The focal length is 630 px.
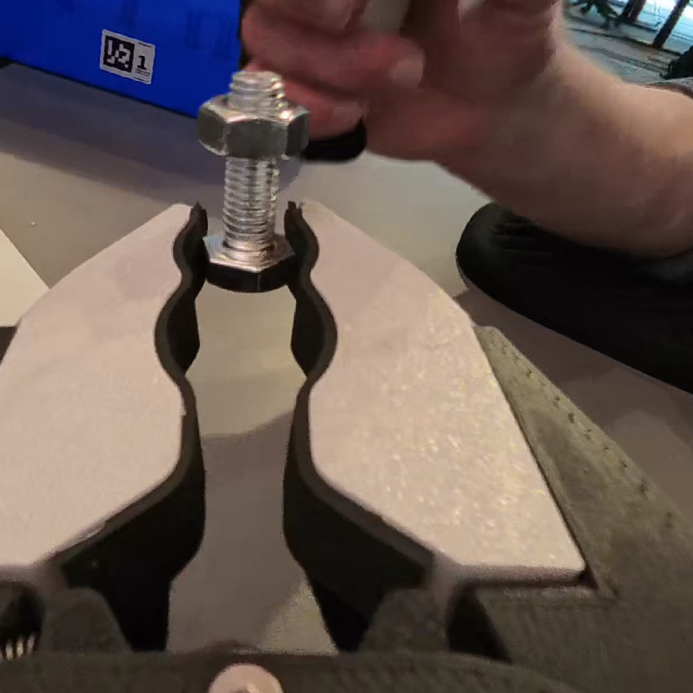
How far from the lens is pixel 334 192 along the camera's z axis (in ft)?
1.410

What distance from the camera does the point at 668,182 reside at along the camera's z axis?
14.44 inches

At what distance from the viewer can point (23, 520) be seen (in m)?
0.065

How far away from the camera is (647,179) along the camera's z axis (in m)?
0.356

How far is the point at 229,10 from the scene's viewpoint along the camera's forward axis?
383mm

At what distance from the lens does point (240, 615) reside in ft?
0.674

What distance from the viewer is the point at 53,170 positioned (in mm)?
341

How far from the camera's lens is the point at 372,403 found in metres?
0.084
